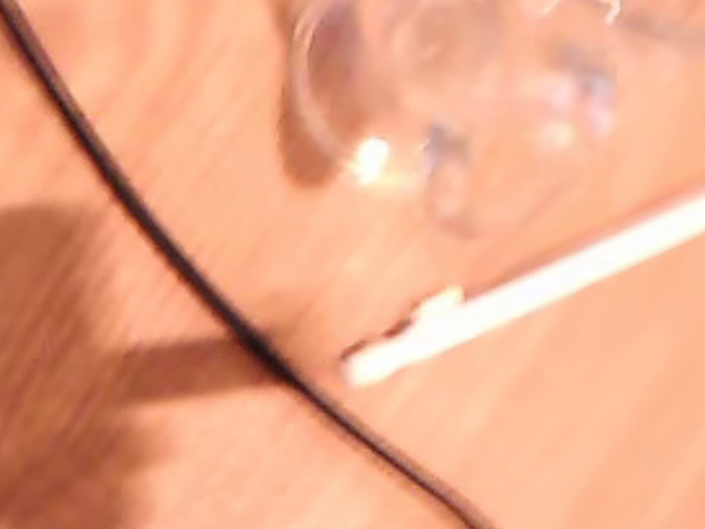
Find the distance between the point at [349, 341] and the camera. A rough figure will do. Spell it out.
Two hundred fifty-nine millimetres

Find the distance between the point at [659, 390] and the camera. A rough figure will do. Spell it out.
Two hundred eighty-two millimetres

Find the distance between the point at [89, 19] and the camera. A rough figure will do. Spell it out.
Two hundred fifty millimetres

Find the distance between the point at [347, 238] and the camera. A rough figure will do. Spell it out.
Two hundred sixty-two millimetres

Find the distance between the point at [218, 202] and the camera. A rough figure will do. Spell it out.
Two hundred fifty-three millimetres

